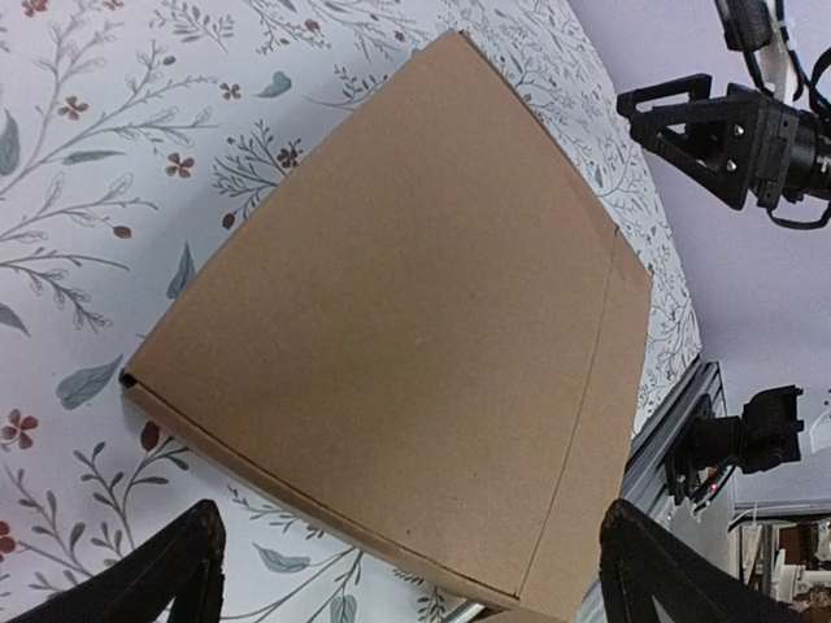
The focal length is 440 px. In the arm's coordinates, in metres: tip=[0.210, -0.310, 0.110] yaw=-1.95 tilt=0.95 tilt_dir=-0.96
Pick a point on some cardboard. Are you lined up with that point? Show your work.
Cardboard: pixel (405, 351)
Going straight down, the gripper lands at: (327, 509)
Gap right in the image ≈ 0.029 m
Gap up in the image ≈ 0.055 m
Image right, in the arm's axes = (cos(yaw), sin(yaw)) = (cos(-1.95), sin(-1.95)) = (-0.370, -0.929)
Image up, in the arm's axes = (-sin(yaw), cos(yaw)) = (0.929, -0.370)
Move = gap right × image right + gap up × image up = 0.029 × (-0.370, -0.929) + 0.055 × (0.929, -0.370) = (0.040, -0.047) m
Goal = tip + move = (0.210, -0.310) + (0.040, -0.047) = (0.250, -0.357) m
Distance to move = √(0.040² + (-0.047)²) = 0.062 m
Lined up (within 0.02 m)? 0.062 ≥ 0.02, so no
